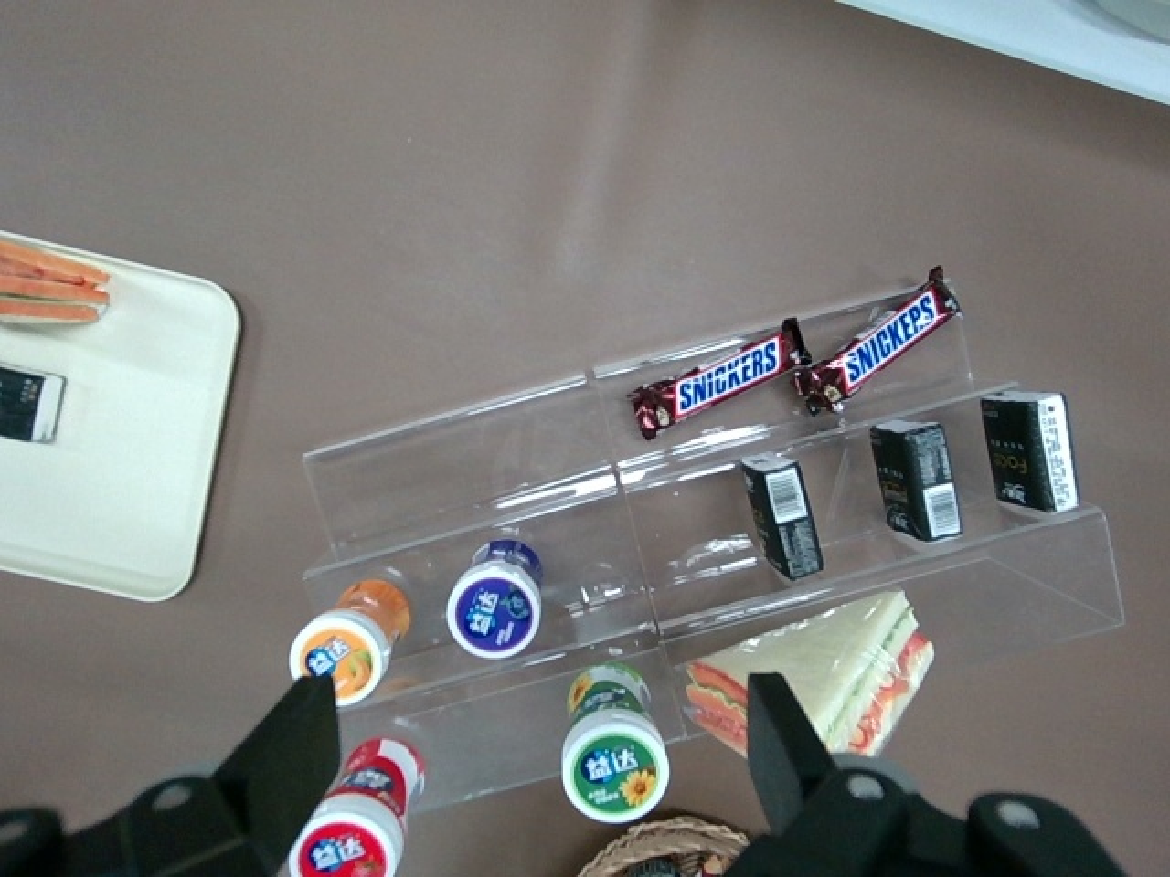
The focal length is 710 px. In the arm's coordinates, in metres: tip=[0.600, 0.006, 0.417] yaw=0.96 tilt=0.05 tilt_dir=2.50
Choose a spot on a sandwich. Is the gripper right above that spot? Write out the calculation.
Sandwich: at (854, 662)
Spot straight below the gripper: (583, 466)
Offset right in the picture: about 0.148 m
Offset up in the picture: about -0.087 m
Picture right, in the arm's axes = (cos(yaw), sin(yaw)) = (cos(0.96), sin(0.96)) = (0.574, 0.819)
Picture up, in the arm's axes = (-sin(yaw), cos(yaw)) = (-0.819, 0.574)
Move = offset right * picture right + offset up * picture up = 0.148 * (0.574, 0.819) + (-0.087) * (-0.819, 0.574) = (0.156, 0.071) m
Goal = tip + move = (0.600, 0.006) + (0.156, 0.071) = (0.756, 0.077) m
Length of the move = sqrt(0.156^2 + 0.071^2) = 0.171 m
Lined up (within 0.02 m)? 0.171 >= 0.02, so no
